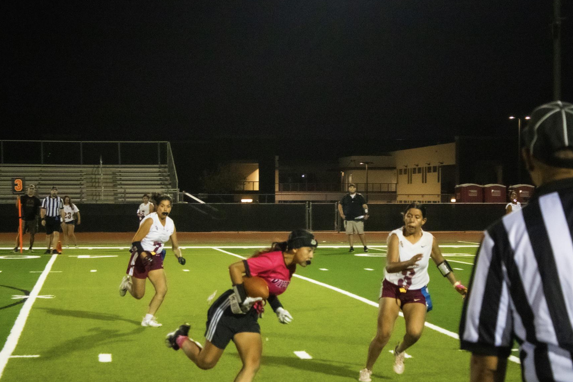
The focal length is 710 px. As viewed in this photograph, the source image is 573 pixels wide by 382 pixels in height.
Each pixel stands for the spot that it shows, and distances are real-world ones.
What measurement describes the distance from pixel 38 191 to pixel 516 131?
3577 centimetres

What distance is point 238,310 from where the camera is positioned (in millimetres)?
5367

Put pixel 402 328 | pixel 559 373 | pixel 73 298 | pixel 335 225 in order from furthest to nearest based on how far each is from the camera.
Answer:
pixel 335 225, pixel 73 298, pixel 402 328, pixel 559 373

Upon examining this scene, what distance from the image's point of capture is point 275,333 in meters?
9.44

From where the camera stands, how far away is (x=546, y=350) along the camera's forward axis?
87.0 inches

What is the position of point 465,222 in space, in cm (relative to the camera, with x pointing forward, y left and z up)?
(3457, -877, -156)

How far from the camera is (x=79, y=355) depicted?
319 inches

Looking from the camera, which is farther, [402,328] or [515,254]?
[402,328]

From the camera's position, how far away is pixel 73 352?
8.27 metres

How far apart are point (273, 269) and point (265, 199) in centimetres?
3174

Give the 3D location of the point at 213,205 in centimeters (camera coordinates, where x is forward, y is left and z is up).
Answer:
(3291, 340, -70)

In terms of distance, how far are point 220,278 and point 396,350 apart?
8.87 meters

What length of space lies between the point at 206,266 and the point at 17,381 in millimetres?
11362

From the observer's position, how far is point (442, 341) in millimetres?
8922

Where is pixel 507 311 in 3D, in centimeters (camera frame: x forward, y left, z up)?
(230, -72, -39)

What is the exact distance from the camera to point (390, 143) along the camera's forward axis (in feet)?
207

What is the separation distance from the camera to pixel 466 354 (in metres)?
8.16

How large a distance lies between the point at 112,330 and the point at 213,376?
292cm

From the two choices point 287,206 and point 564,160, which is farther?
point 287,206

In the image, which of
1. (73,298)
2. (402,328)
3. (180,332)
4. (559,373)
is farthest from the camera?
(73,298)

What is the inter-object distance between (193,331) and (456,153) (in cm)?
4514

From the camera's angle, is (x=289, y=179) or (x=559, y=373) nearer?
(x=559, y=373)

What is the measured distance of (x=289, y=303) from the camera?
12.0 metres
